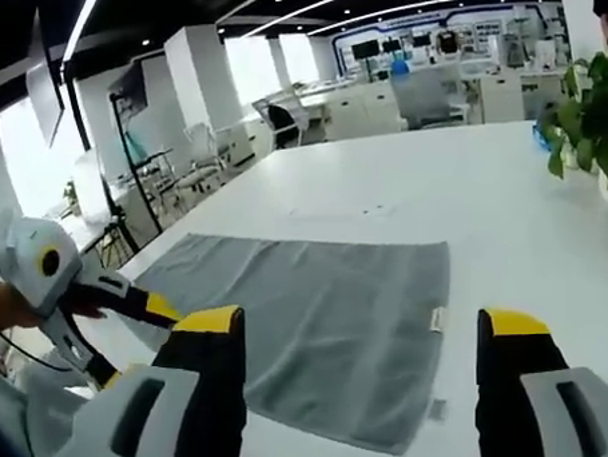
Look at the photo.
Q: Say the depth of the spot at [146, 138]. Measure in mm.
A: It's roughly 4203 mm from the lens.
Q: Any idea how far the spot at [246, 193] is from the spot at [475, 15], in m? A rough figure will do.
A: Just about 6.43 m.
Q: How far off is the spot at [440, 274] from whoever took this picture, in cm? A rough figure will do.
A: I'd say 38 cm.
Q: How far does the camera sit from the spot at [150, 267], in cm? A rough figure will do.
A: Maybe 70 cm.
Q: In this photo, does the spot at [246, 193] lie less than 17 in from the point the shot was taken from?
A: No
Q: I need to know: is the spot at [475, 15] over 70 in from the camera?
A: Yes
